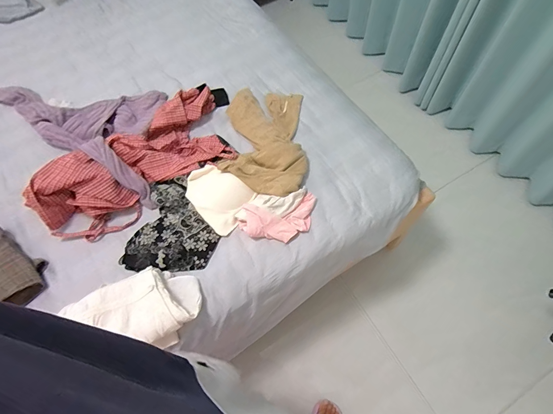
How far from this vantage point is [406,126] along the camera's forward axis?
67.90 inches

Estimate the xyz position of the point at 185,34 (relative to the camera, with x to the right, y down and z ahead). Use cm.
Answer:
(-35.6, -68.3, 127.4)

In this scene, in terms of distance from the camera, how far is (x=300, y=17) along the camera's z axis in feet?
7.530

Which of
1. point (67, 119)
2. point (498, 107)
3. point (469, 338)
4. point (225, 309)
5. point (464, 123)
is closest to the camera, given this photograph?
point (225, 309)

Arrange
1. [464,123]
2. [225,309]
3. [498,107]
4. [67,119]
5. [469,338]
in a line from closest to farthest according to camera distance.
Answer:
[225,309] < [67,119] < [469,338] < [498,107] < [464,123]

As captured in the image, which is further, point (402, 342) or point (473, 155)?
point (473, 155)

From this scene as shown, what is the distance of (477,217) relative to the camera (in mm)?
1344

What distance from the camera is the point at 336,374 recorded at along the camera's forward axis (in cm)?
126.4

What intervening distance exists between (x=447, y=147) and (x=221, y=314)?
56.50 inches

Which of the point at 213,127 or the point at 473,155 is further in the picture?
the point at 473,155

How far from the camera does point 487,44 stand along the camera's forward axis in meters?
1.230

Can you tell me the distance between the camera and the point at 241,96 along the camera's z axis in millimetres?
1026

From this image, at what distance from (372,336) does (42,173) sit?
125.2cm

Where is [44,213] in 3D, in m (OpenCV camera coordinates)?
(-0.591, 0.018, 0.848)

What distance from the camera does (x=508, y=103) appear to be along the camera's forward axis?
4.207ft

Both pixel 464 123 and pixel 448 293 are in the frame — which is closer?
pixel 448 293

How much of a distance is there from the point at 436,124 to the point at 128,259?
61.18 inches

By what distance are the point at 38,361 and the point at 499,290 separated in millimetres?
1484

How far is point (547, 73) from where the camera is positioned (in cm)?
109.7

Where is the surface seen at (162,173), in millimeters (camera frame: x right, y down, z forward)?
(-320, -94, 919)

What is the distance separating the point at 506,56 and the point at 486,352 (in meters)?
1.148

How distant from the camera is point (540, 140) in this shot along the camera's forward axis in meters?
1.210

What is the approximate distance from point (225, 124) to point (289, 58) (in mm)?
368
